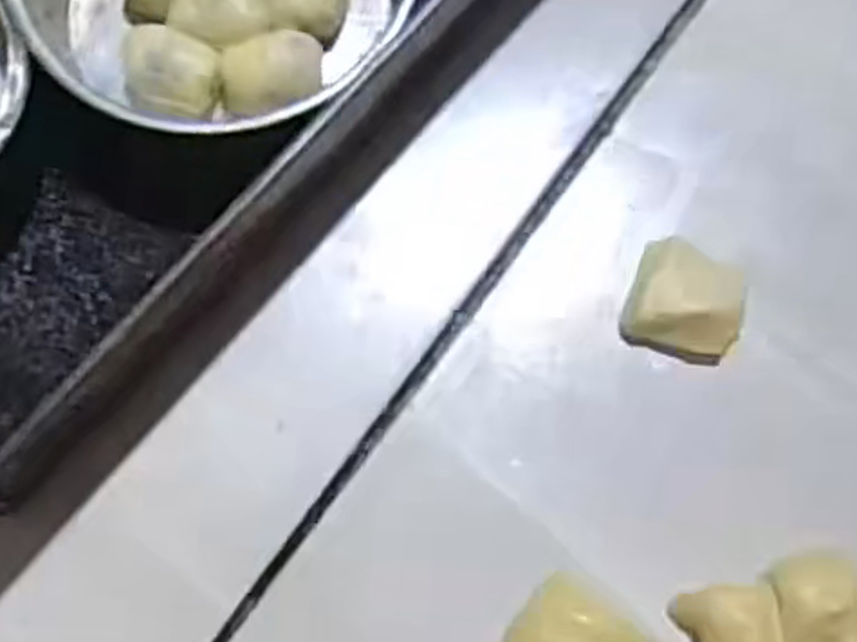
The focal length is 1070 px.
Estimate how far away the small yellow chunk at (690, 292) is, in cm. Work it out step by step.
Edges: (630, 284), (743, 320)
True size ≈ 4.7 cm
Apparent size = √((743 − 630)² + (320 − 284)²) = 119 px
Depth = focal length × true size ÷ apparent size = 1070 × 4.7 ÷ 119 = 42.3 cm
